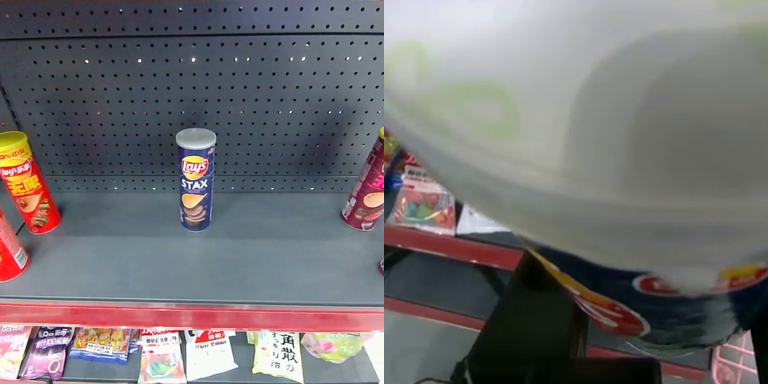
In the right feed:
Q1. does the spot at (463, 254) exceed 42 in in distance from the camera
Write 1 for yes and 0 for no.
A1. 0

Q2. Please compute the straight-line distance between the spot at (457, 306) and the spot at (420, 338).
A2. 16 cm

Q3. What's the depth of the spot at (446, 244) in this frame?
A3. 74 cm

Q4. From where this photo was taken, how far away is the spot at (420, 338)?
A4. 114 cm

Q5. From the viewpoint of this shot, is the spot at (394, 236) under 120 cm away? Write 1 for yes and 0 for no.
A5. 1

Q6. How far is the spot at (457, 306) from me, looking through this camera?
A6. 108 cm

